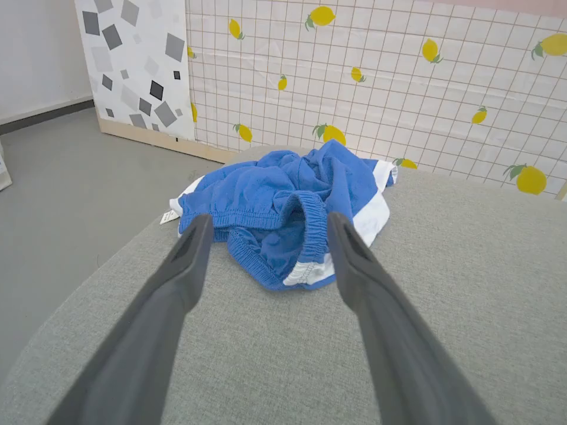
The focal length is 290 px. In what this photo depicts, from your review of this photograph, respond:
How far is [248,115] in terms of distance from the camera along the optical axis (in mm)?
1067

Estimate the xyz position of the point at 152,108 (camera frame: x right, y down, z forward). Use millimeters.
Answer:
(-570, -457, 1195)

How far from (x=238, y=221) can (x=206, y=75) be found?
953mm

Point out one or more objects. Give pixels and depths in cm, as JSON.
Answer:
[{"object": "floor", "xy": [29, 236], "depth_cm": 79.8}, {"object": "small white tag", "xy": [168, 216], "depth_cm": 34.1}, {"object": "garment", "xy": [270, 195], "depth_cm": 29.6}]

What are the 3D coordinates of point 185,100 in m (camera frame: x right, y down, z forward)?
(-0.396, -0.454, 1.117)

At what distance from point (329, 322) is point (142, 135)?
4.456 feet

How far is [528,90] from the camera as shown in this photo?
30.51 inches

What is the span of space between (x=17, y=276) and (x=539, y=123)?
145.2cm

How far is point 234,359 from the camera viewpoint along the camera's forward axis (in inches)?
8.06

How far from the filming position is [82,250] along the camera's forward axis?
779 millimetres

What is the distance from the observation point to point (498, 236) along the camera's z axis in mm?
337

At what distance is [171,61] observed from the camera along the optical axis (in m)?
1.042

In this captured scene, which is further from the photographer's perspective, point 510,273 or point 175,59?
point 175,59

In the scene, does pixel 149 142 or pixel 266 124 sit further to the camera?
pixel 149 142

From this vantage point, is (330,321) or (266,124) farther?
(266,124)

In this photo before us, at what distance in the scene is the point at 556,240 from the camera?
34.2 cm

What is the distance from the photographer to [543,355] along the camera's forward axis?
22.5 cm

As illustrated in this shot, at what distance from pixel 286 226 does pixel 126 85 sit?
1.272 m
